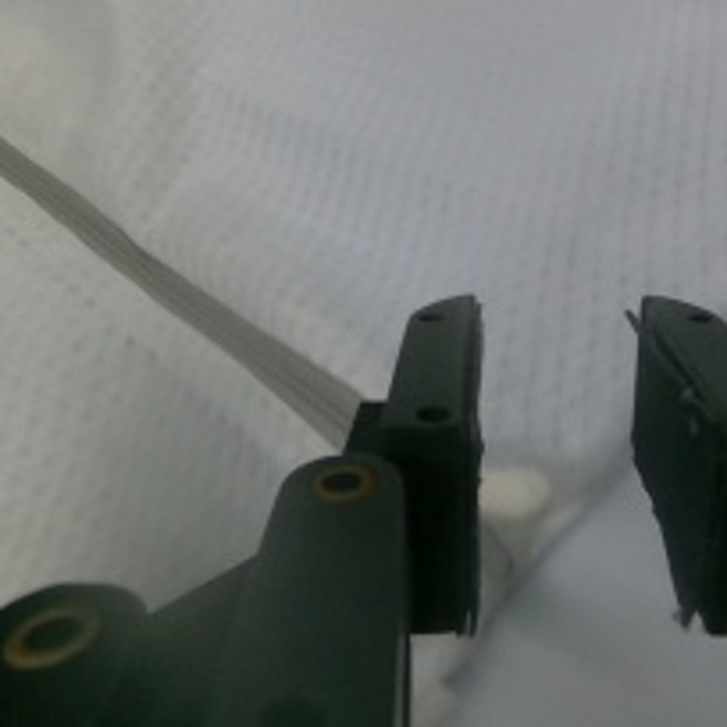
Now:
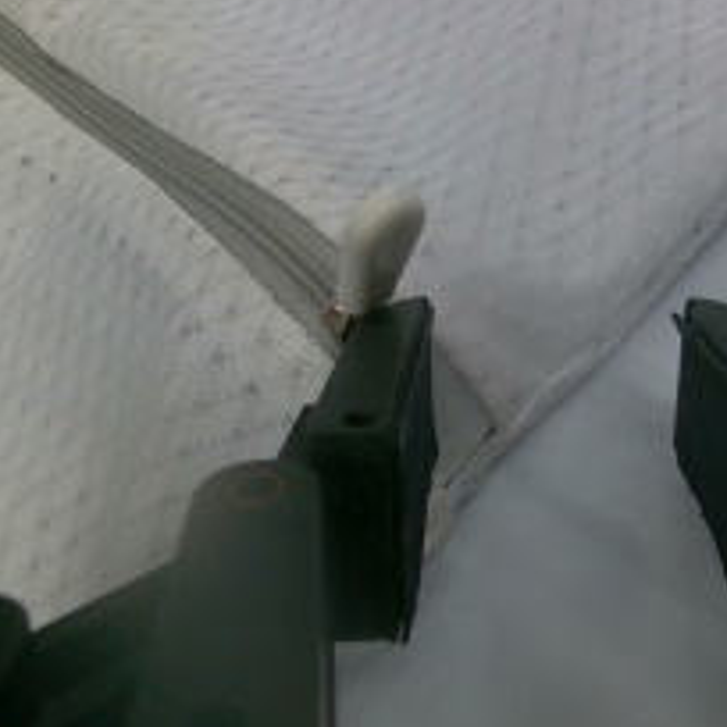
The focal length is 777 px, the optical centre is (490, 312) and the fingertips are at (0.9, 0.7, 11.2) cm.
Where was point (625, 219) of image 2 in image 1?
[606, 396]
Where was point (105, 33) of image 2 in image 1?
[191, 235]
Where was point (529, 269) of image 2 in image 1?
[535, 440]
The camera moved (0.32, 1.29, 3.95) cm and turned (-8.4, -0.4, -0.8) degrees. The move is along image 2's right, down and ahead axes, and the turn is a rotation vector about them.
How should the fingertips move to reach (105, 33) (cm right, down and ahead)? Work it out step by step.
In image 1: (191, 235)
Lens distortion: small
Corrected for the turn = (191, 235) rotated by (8.4, 0.4, 0.8) degrees = (191, 114)
Disparity in x = 191 - 105 = 86 px
Pixels from centre = 191 - 490 = -299 px
Depth = (focal length · move right - pixels from centre · move ahead) / disparity = (777 · 0.32 - (-299) · 3.95) / 86 = (248.64 - (-1181.05)) / 86 = 1429.69 / 86 = 16.6 cm
Right of the camera = (x - centre x) · depth / focal length = (105 - 490) · 16.6 / 777 = -8.2 cm
Down from the camera = (y - centre y) · depth / focal length = (33 - 312) · 16.6 / 777 = -6.0 cm
From the fingertips = (right, down, depth) - fingertips = (-8.2, -6.0, 16.6) - (0.9, 0.7, 11.2) = (-9.1, -6.7, 5.4) cm
Is that point where the fingertips would close? no
